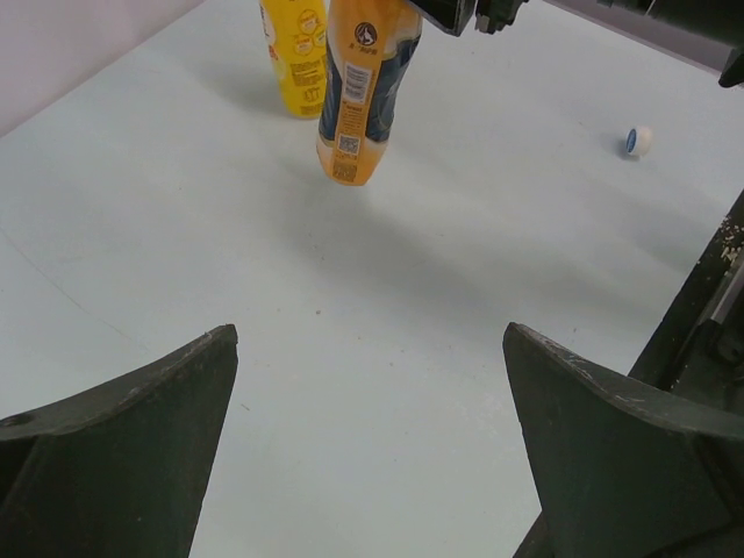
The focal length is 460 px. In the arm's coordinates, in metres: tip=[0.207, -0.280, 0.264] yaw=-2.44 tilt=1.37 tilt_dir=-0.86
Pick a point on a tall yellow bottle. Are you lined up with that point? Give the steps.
Tall yellow bottle: at (295, 23)
Going straight down, the gripper lands at: (387, 447)
Error right in the image ≈ -0.077 m
Error up in the image ≈ 0.364 m
Image right, in the arm's axes = (cos(yaw), sin(yaw)) = (cos(-2.44), sin(-2.44)) = (-0.764, -0.645)
Image up, in the arm's axes = (-sin(yaw), cos(yaw)) = (0.645, -0.764)
Move = error right × image right + error up × image up = -0.077 × (-0.764, -0.645) + 0.364 × (0.645, -0.764) = (0.294, -0.228) m
Goal = tip + move = (0.207, -0.280) + (0.294, -0.228) = (0.501, -0.508) m
Distance to move = √(0.294² + (-0.228)²) = 0.372 m
Lined up (within 0.02 m)? 0.372 ≥ 0.02, so no
